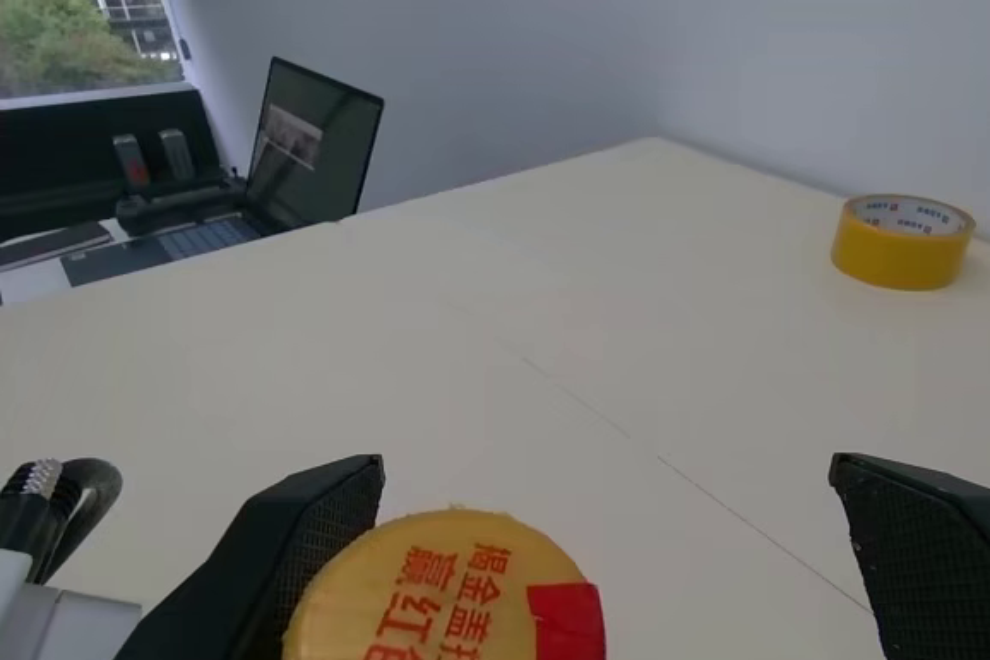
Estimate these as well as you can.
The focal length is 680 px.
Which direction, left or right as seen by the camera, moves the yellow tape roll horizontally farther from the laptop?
right
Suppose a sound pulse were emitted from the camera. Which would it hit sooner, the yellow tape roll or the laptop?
the yellow tape roll
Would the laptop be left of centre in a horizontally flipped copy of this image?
no
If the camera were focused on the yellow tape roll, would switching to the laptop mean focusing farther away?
yes
